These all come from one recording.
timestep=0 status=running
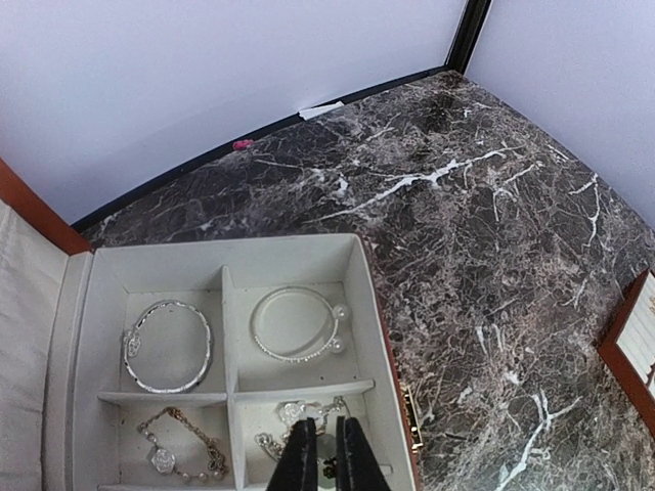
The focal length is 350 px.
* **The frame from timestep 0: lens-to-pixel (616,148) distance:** 414mm
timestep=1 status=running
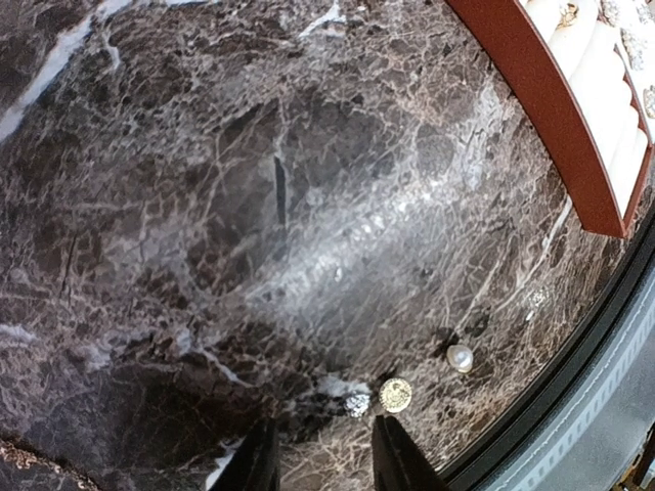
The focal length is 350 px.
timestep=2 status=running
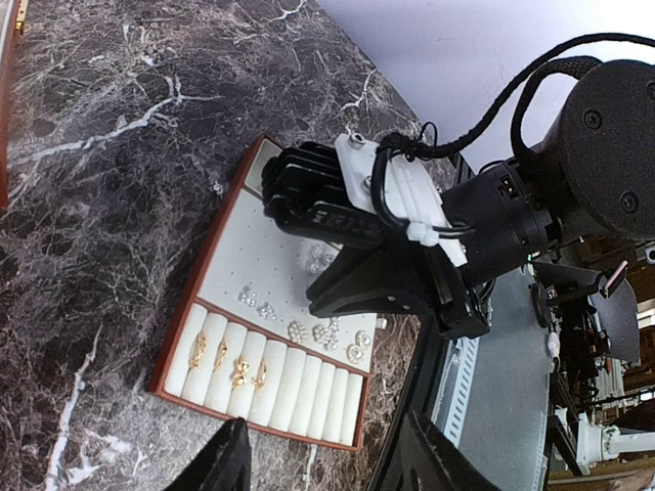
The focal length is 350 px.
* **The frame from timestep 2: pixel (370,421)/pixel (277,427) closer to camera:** Pixel (277,427)
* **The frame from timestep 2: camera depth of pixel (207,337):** 193mm
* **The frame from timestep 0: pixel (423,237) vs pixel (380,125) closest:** Pixel (423,237)
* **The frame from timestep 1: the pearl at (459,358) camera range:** 112mm
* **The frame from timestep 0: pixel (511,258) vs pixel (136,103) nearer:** Pixel (136,103)
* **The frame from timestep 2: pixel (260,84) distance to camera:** 331mm
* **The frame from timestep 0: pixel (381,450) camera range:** 176mm
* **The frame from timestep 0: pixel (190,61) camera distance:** 267mm
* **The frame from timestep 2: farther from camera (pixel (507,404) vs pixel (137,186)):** Pixel (507,404)
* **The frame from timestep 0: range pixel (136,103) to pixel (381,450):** 318mm
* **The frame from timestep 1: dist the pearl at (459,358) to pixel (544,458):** 159mm
